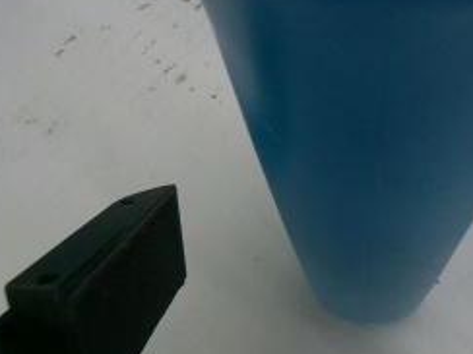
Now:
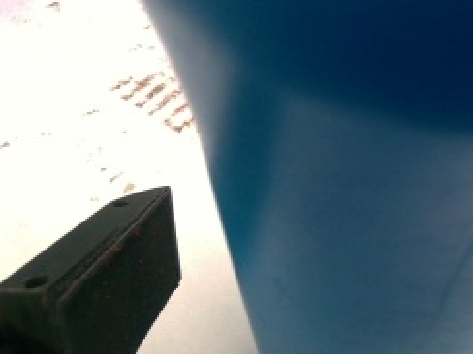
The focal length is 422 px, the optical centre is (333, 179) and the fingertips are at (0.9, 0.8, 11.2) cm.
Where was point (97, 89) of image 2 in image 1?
out of view
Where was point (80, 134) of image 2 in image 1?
[135, 27]
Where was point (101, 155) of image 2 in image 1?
[155, 48]
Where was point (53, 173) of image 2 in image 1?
[115, 64]
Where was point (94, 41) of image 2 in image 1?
out of view
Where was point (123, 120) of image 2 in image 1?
[173, 14]
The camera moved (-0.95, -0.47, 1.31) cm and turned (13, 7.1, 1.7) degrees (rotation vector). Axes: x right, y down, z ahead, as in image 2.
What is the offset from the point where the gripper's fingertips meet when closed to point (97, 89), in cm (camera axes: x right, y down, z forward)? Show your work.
Match in image 1: out of view, so can't triangulate
Estimated depth ≈ 24.5 cm
Right of the camera = (x - centre x) * depth / focal length = (97 - 333) * 24.5 / 422 = -13.7 cm
Down from the camera = (y - centre y) * depth / focal length = (89 - 179) * 24.5 / 422 = -5.2 cm
From the fingertips = (right, down, depth) - fingertips = (-13.7, -5.2, 24.5) - (0.9, 0.8, 11.2) = (-14.6, -6.0, 13.3) cm
Between the fingers? no
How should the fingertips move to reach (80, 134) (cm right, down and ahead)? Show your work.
Match in image 1: (135, 27)
Lens distortion: small
Corrected for the turn = (135, 27) rotated by (-13, -7.1, -1.7) degrees = (77, 129)
Parallax in y = 129 - 134 = -5 px, too small to triangulate
Estimated depth ≈ 22.3 cm
Right of the camera = (x - centre x) * depth / focal length = (80 - 333) * 22.3 / 422 = -13.4 cm
Down from the camera = (y - centre y) * depth / focal length = (134 - 179) * 22.3 / 422 = -2.4 cm
From the fingertips = (right, down, depth) - fingertips = (-13.4, -2.4, 22.3) - (0.9, 0.8, 11.2) = (-14.3, -3.2, 11.1) cm
Between the fingers? no
